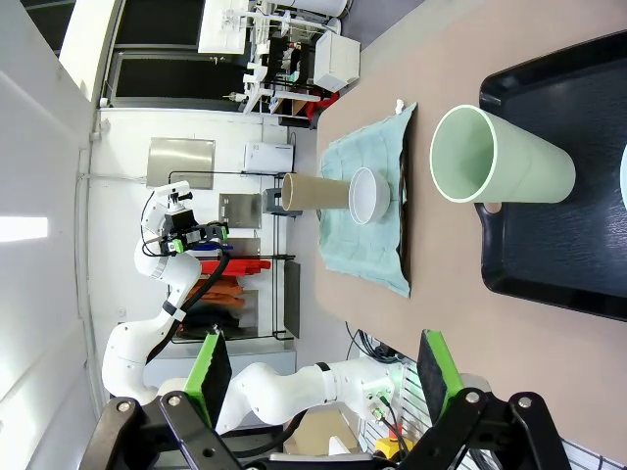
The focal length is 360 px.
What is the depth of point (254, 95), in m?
3.11
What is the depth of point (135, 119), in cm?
367.8
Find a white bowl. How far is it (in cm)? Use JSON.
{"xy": [368, 193], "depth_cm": 68.3}
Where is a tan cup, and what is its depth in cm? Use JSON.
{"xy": [304, 191], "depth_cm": 79.5}
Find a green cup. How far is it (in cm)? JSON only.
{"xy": [475, 168], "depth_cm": 33.8}
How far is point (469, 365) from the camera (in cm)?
48.0
